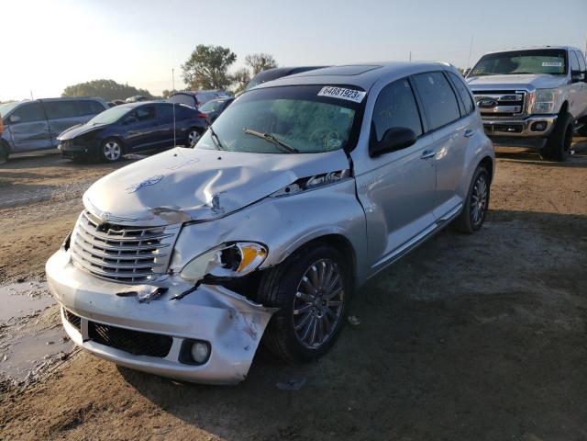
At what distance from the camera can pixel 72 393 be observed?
3.09m

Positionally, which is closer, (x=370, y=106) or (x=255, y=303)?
(x=255, y=303)

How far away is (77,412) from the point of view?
292 centimetres

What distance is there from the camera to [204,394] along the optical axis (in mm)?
3016

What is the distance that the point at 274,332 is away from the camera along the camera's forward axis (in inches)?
116

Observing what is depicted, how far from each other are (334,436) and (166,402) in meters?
1.04

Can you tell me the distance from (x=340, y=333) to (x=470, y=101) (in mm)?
3415

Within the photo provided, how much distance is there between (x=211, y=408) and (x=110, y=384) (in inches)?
29.3

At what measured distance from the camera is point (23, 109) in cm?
1445

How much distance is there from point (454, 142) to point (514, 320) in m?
1.90

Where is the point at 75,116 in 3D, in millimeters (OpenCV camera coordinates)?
(-6822, -3260, 15469)

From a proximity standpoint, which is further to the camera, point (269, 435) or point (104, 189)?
point (104, 189)

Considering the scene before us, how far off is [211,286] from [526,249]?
12.6 ft

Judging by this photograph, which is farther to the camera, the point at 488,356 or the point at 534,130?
the point at 534,130

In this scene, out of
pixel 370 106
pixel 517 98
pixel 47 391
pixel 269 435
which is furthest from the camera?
pixel 517 98

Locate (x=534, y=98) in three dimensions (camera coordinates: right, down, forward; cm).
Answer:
(457, -231, 938)

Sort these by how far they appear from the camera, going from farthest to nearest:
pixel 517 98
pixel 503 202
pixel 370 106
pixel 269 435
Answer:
pixel 517 98 → pixel 503 202 → pixel 370 106 → pixel 269 435

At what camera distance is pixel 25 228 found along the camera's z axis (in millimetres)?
6789

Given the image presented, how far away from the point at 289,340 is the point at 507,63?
32.4 ft

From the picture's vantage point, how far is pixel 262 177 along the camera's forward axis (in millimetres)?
3154

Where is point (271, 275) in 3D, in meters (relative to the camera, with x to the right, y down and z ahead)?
(-0.13, 0.32, 2.87)

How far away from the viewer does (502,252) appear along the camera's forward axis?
515cm

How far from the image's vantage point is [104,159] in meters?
12.6
